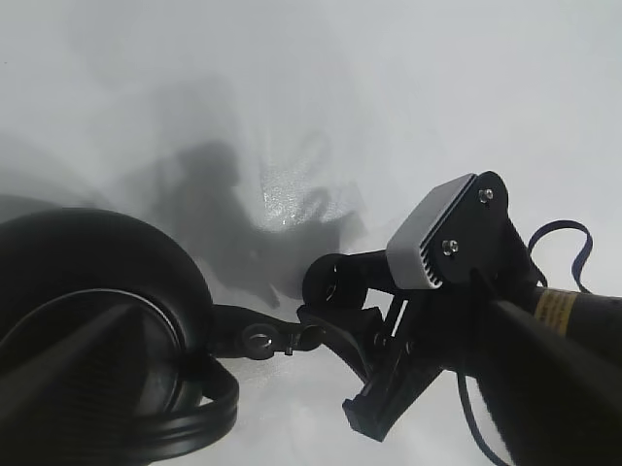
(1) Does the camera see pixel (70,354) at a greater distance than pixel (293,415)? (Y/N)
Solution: N
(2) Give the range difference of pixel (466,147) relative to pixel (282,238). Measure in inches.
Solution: 4 inches
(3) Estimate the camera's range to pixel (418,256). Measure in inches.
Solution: 9 inches
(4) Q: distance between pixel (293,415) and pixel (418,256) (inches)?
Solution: 8 inches
